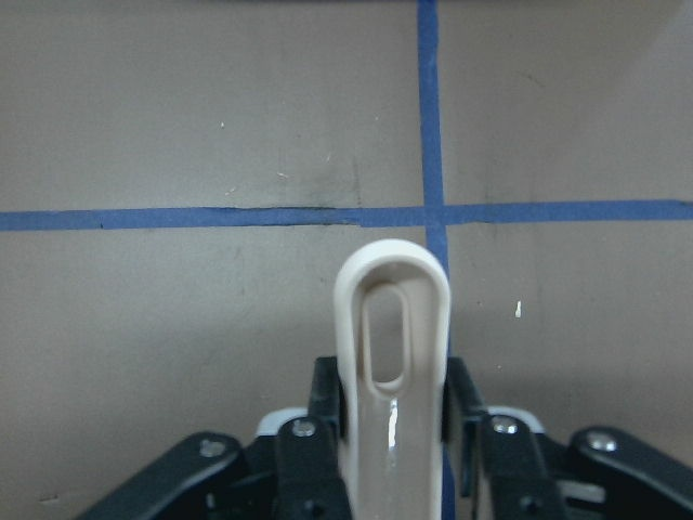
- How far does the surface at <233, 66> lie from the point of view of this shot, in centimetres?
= 26.1
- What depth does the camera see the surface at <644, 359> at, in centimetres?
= 24.5
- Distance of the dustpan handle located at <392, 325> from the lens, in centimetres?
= 24.8
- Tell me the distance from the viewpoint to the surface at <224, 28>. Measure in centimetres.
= 26.3
